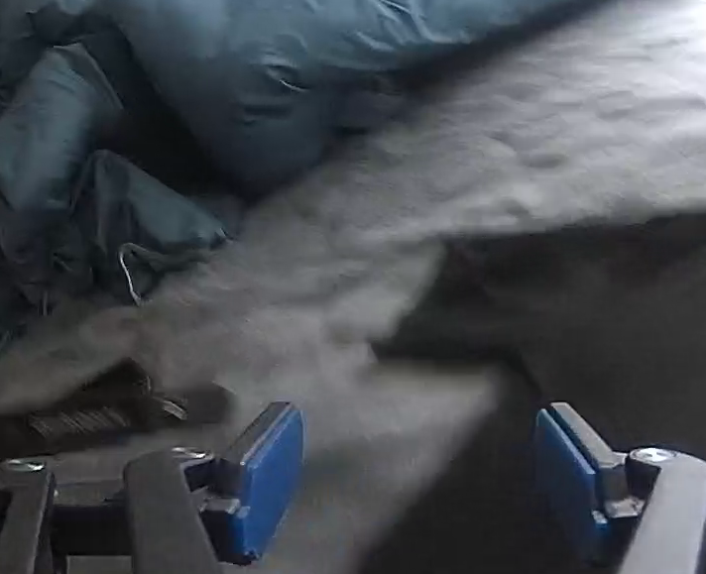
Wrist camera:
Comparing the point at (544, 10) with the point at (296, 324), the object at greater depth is the point at (544, 10).
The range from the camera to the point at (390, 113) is 99cm.
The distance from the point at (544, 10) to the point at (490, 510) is 90cm.
